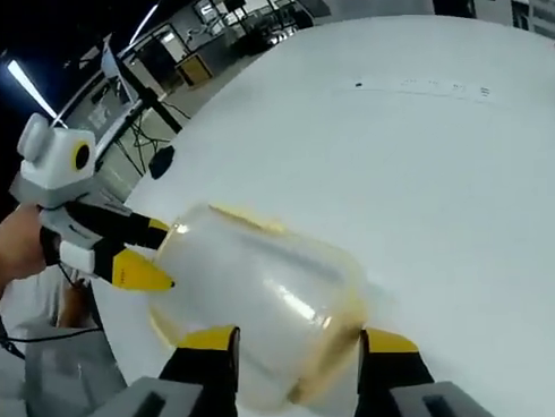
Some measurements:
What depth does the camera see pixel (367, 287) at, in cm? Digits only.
17.7
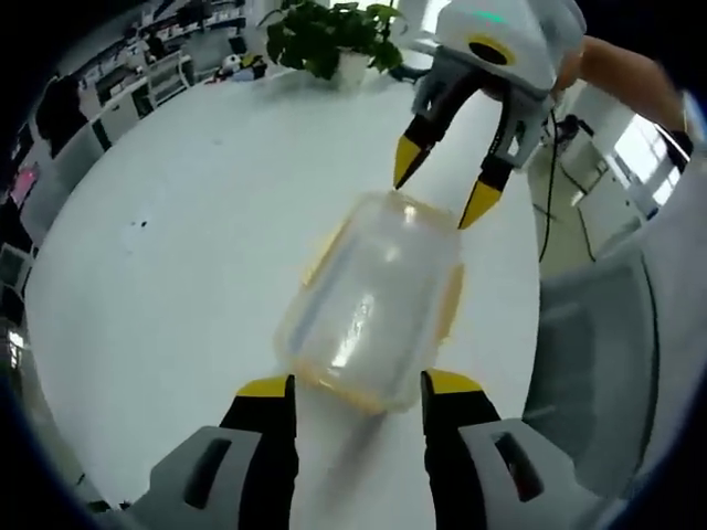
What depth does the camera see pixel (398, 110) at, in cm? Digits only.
46.1
